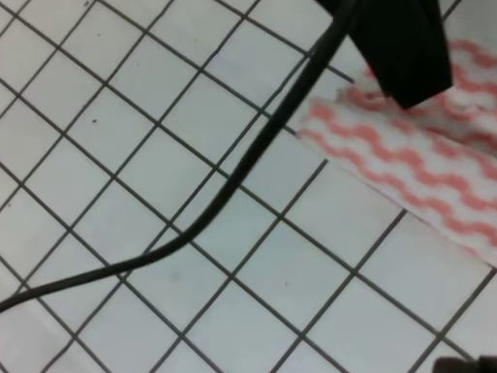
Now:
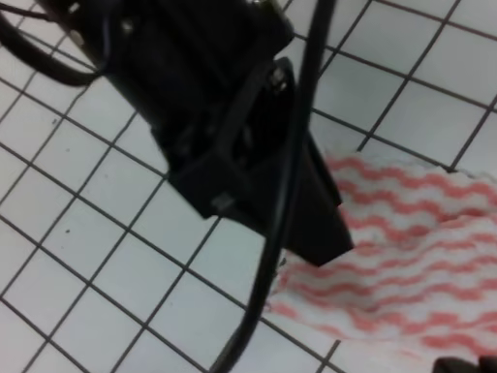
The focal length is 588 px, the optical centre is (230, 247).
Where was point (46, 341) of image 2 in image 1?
[68, 231]
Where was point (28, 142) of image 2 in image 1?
[58, 24]
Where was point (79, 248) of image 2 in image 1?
[106, 139]
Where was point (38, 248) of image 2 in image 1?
[63, 136]
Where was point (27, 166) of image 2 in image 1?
[55, 49]
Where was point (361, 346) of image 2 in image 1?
[395, 258]
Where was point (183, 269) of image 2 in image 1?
[213, 169]
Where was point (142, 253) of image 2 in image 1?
[171, 149]
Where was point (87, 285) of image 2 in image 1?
[112, 178]
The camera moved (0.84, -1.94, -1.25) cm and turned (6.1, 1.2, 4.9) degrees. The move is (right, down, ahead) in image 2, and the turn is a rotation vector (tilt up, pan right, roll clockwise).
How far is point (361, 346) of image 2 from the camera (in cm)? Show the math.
Match in image 1: (395, 258)
Lens distortion: small
Corrected for the turn = (395, 258) rotated by (-6.1, -1.2, -4.9) degrees = (386, 307)
Disparity in y = 307 - 346 = -39 px
Pixels from centre = 307 - 247 = 60 px
Depth = (focal length · move down - pixels from centre · move ahead) / disparity = (588 · (-1.94) - 60 · (-1.25)) / (-39) = (-1140.72 - (-75)) / (-39) = -1065.72 / (-39) = 27.3 cm
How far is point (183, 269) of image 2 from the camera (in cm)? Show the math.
Match in image 1: (213, 169)
Lens distortion: small
Corrected for the turn = (213, 169) rotated by (-6.1, -1.2, -4.9) degrees = (197, 234)
Disparity in y = 234 - 269 = -35 px
Pixels from centre = 234 - 247 = -13 px
Depth = (focal length · move down - pixels from centre · move ahead) / disparity = (588 · (-1.94) - (-13) · (-1.25)) / (-35) = (-1140.72 - 16.25) / (-35) = -1156.97 / (-35) = 33.1 cm
